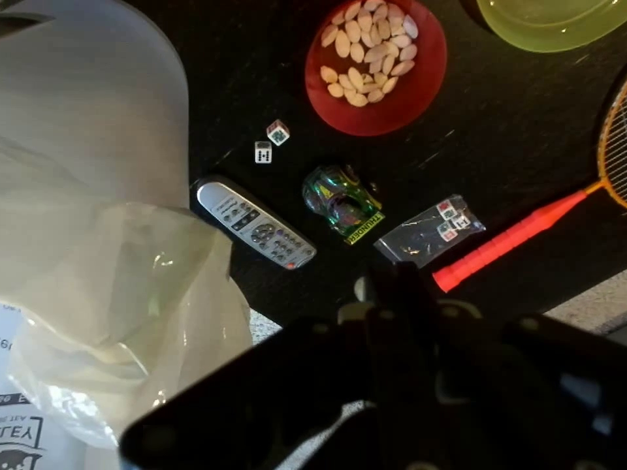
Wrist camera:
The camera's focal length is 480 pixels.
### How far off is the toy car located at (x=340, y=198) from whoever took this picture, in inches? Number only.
19.4

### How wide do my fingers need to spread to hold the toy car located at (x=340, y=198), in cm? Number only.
5.3

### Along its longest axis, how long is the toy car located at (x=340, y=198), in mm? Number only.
87

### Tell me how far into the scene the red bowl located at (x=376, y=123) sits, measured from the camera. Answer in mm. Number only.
448

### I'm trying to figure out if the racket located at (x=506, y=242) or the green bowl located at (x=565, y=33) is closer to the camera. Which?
green bowl

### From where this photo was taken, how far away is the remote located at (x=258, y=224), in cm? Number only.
53.3

